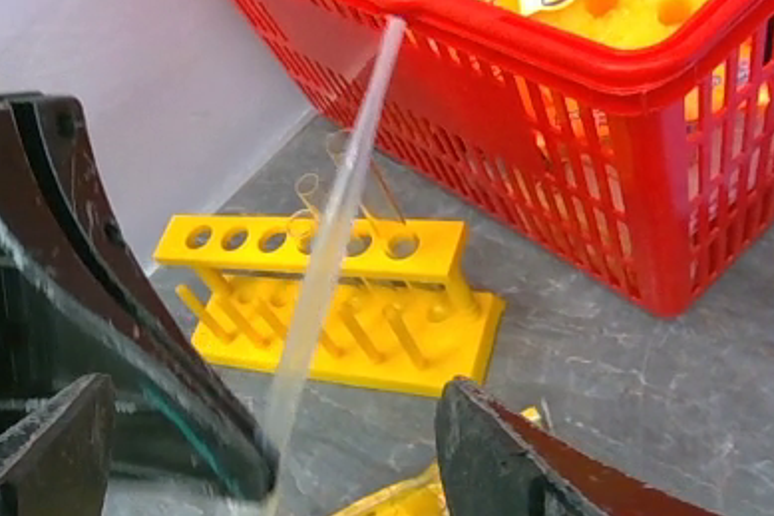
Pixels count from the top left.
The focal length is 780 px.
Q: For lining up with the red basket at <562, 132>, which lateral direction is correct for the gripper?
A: Right.
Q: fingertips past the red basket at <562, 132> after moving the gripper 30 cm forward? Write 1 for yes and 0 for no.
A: 1
